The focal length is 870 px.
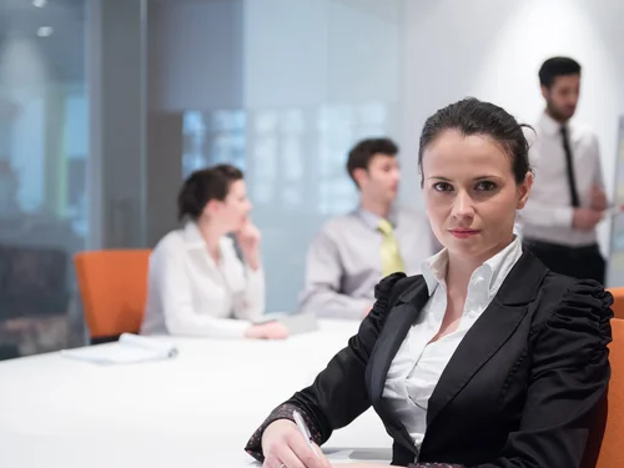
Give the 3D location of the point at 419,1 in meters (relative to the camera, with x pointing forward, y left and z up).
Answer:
(5.20, -0.65, 1.39)

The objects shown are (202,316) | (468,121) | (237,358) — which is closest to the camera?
(468,121)

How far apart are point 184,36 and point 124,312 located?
9.31 feet

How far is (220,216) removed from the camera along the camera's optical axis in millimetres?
3827

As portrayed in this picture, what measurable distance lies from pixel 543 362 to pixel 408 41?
422cm

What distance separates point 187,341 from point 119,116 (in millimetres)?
3072

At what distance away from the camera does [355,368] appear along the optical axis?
1.60 metres

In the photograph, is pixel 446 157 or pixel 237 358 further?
pixel 237 358

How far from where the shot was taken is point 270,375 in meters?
2.45

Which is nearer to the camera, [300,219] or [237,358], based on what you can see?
[237,358]

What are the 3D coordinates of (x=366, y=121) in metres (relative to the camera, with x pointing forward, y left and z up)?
(5.57, -0.35, 0.72)

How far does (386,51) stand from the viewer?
5.42 meters

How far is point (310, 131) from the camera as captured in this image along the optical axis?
5.72 metres

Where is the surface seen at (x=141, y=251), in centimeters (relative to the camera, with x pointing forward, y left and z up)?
(393, 77, -8)

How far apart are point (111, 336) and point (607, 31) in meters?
2.94

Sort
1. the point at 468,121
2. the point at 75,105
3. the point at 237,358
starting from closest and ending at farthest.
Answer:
the point at 468,121 < the point at 237,358 < the point at 75,105

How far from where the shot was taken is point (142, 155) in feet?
19.6

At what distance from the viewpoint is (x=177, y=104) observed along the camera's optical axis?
6027 millimetres

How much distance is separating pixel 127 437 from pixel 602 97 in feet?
11.7

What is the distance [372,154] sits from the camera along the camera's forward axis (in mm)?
4383

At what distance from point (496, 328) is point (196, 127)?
4870 millimetres

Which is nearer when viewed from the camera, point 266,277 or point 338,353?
point 338,353

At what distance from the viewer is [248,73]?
586cm
